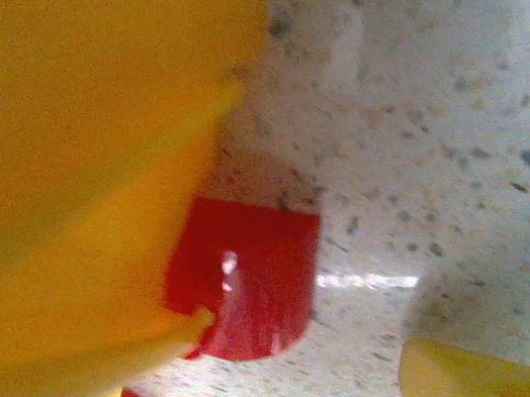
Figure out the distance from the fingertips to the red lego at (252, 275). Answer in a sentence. The gap from the gripper tips to the red lego at (252, 275) is around 2.4 centimetres.
